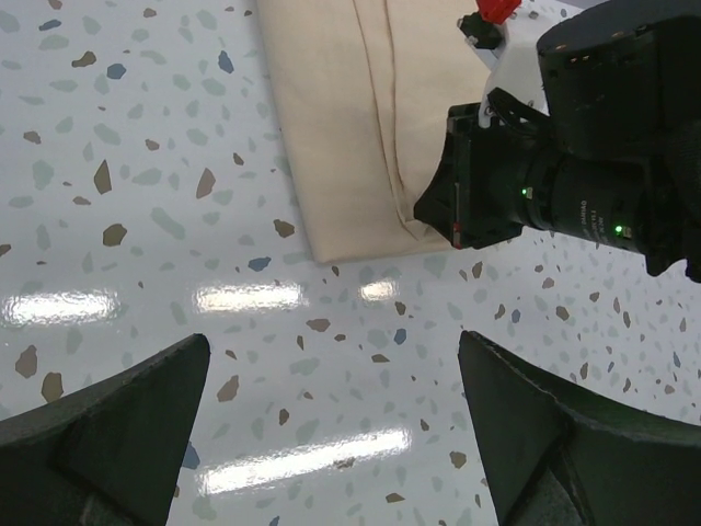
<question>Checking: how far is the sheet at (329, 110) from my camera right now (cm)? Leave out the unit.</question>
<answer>37.1</answer>
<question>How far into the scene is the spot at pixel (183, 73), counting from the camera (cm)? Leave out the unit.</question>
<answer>35.9</answer>
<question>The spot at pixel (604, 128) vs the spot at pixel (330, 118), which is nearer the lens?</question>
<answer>spot at pixel (604, 128)</answer>
